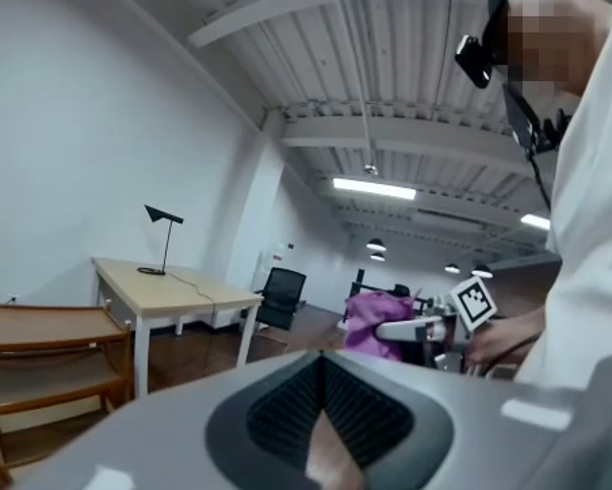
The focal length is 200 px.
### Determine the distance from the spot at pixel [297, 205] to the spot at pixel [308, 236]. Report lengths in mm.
around 908 mm

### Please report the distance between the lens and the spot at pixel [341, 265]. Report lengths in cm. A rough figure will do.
around 511 cm

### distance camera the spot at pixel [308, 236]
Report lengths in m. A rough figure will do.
around 4.49 m

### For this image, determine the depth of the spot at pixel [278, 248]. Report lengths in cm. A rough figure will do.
around 285 cm

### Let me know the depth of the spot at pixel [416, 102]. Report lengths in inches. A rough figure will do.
around 67 in

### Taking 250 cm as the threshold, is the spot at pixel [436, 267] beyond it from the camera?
yes

